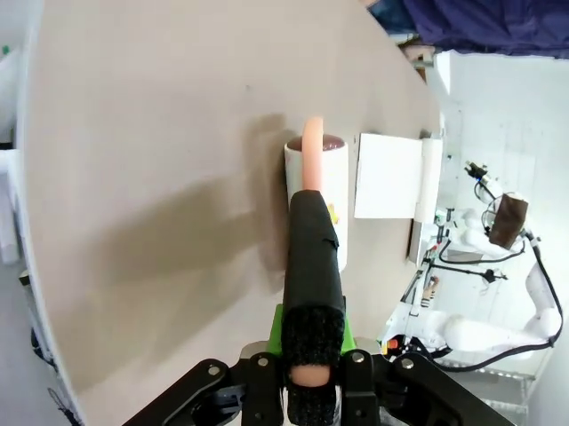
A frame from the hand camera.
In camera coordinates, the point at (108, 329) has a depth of 134 millimetres.
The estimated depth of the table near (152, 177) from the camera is 146 millimetres.
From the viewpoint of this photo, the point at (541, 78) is 2622 millimetres away.
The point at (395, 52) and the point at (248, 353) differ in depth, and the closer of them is the point at (248, 353).
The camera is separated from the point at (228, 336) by 216 millimetres.
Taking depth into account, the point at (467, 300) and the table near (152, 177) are 4190 millimetres apart.
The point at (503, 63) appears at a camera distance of 2883 millimetres.
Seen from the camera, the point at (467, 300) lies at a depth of 3472 millimetres.
